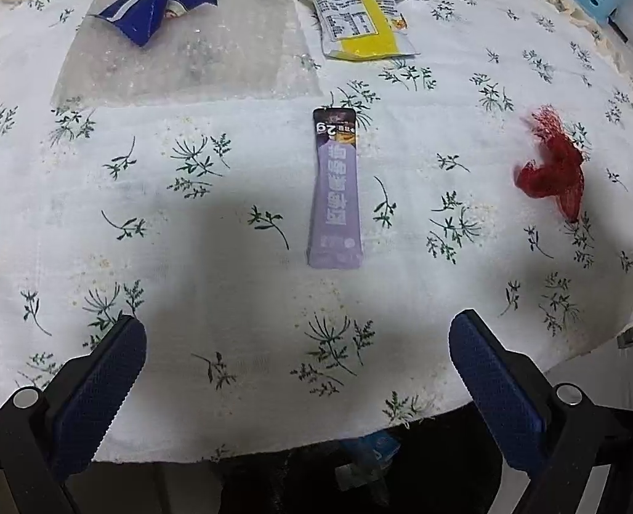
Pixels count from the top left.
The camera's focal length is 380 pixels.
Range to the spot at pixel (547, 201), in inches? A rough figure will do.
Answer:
The depth is 9 in.
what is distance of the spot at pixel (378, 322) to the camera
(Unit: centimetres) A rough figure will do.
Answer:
I'd estimate 20 cm.
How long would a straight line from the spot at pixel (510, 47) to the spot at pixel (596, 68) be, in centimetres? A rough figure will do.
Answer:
That's roughly 15 cm.
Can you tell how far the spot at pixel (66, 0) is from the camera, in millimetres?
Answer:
That's 233 mm.
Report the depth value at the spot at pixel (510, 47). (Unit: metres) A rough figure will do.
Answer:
I'd say 0.29 m.
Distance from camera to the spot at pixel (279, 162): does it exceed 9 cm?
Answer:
Yes.
